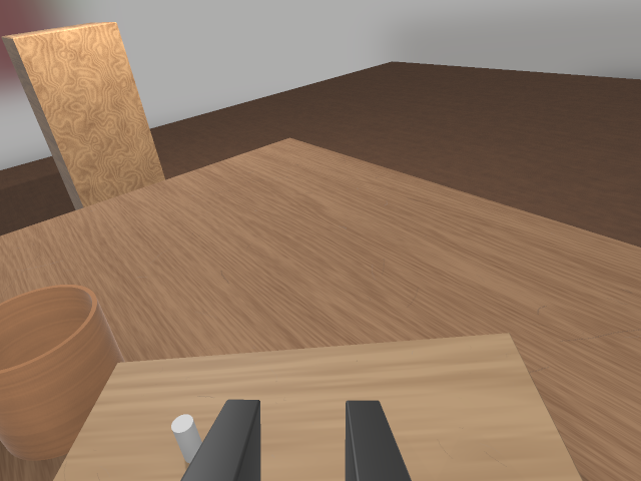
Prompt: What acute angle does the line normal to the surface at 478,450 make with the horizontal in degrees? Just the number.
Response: 90

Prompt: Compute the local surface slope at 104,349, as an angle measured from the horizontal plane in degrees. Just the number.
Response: 90

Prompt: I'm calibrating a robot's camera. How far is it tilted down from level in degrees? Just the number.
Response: 30

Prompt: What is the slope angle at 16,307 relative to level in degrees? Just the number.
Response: 90

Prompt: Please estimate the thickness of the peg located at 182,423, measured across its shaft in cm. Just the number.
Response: 0.8

